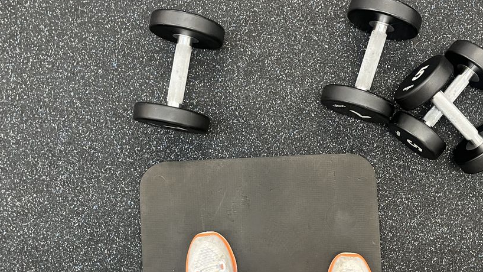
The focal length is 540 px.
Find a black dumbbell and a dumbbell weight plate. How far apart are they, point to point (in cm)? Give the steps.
Black dumbbell: at (430, 90), depth ≈ 97.2 cm
Dumbbell weight plate: at (170, 117), depth ≈ 98.6 cm
Offset across the image ≈ 47.4 cm
Depth offset = 98.6 − 97.2 = 1.4 cm
Straight-line distance = √(offset across the image² + depth offset²) = √(47.4² + 1.4²) = 47.4 cm
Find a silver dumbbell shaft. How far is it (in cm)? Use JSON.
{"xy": [180, 71], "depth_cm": 100.6}
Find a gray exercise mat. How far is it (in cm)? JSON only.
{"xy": [264, 245], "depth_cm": 106.2}
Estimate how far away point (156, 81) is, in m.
1.08
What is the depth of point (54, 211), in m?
1.06
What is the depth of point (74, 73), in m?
1.07
